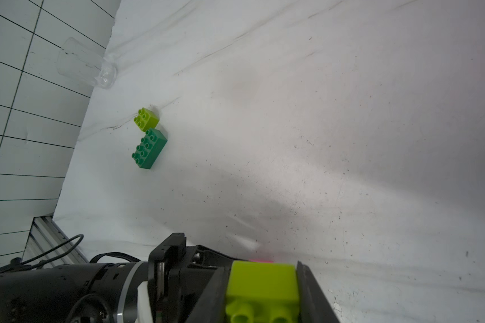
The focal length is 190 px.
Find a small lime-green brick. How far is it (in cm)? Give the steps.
Position in the image: (262, 294)
Edges: (226, 299), (299, 299)
Span in pixels = 299 − 226 = 73 px
Real span ≈ 2.9 cm
Depth = focal length × real span ÷ span in pixels = 190 × 2.9 ÷ 73 = 7.5 cm
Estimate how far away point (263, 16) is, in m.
0.295
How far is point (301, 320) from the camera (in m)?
0.073
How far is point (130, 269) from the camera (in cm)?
19.2
